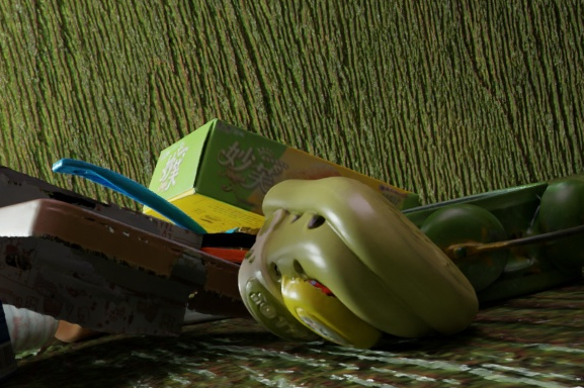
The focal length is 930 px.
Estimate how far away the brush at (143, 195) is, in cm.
78.5
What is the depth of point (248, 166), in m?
0.825
